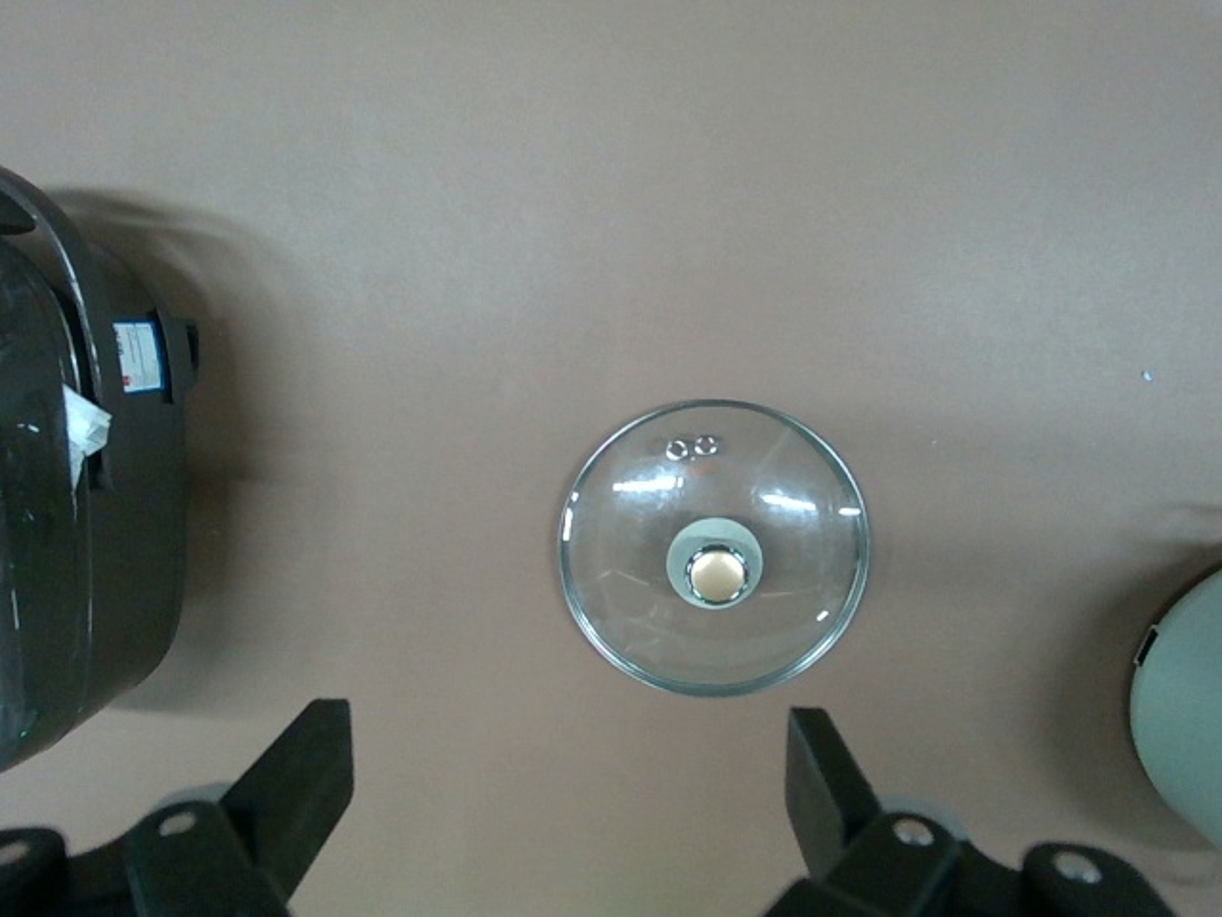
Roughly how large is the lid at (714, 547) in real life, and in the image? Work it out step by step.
True size ≈ 24.1 cm
Opposite edges: (560, 547), (867, 547)
Size in the image = 867 - 560 = 307 px
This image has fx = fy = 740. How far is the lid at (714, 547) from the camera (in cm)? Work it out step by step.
Depth = focal length × true size / size in the image = 740 × 24.1 / 307 = 58.1 cm
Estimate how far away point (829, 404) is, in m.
0.560
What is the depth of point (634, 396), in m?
0.565
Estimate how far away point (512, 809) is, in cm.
63.2
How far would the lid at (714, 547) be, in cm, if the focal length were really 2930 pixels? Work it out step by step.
Depth = focal length × true size / size in the image = 2930 × 24.1 / 307 = 230.0 cm
